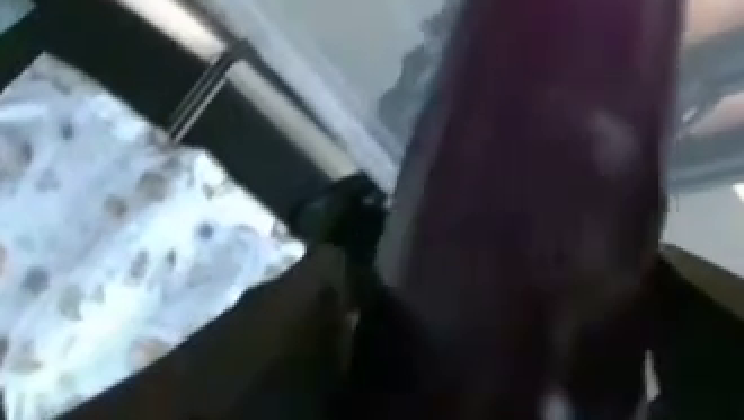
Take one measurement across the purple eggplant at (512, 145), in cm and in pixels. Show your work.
Physical size ≈ 3.0 cm
Endpoints: (412, 135), (661, 162)
Apparent size = sqrt((661 - 412)^2 + (162 - 135)^2) = 250 px
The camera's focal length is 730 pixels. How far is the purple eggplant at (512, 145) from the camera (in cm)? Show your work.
Distance = focal length * physical size / apparent size = 730 * 3.0 / 250 = 8.8 cm
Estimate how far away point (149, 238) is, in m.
1.709
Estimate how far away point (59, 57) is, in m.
1.594
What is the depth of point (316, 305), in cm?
8.5
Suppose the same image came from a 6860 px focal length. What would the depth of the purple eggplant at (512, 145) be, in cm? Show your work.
Distance = focal length * physical size / apparent size = 6860 * 3.0 / 250 = 82.3 cm
